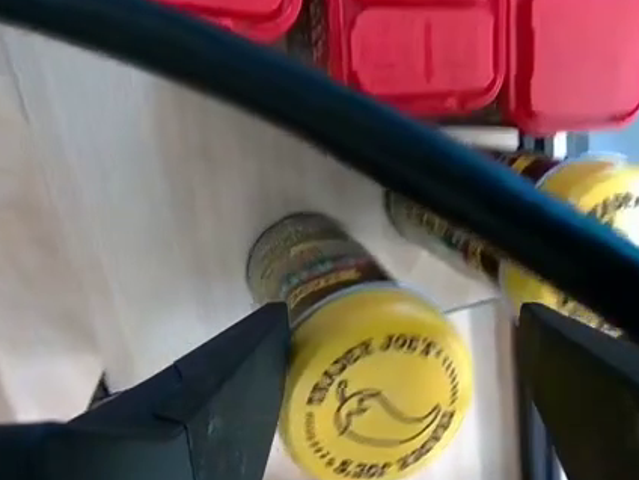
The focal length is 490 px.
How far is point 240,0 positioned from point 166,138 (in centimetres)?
9.2

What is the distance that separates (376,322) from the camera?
0.10m

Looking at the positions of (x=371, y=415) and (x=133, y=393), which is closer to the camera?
(x=133, y=393)

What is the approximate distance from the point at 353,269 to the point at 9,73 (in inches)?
7.16

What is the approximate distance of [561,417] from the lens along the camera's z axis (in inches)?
3.30

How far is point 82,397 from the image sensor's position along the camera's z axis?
0.840 ft

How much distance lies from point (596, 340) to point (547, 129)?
77mm

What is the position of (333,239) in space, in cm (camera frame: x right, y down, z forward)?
(0.5, 0.0, 16.6)

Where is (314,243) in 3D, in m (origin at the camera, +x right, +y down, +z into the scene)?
(-0.001, 0.001, 0.162)

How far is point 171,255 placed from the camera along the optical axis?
203 mm

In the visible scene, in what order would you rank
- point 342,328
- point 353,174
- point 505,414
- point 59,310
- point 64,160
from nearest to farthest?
point 342,328
point 64,160
point 353,174
point 59,310
point 505,414

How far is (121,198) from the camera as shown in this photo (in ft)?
0.64

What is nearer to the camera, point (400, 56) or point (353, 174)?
point (400, 56)

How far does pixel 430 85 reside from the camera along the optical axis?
125 millimetres

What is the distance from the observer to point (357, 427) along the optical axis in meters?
0.10

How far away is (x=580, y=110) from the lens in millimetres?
135

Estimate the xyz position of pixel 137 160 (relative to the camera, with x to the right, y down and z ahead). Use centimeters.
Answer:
(-6.9, -3.0, 19.2)

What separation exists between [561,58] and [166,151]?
14.2 centimetres

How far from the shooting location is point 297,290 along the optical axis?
0.13m

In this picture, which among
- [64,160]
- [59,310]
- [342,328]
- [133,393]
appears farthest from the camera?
[59,310]

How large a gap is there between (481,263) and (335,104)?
0.10 meters

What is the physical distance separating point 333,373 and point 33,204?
190 millimetres
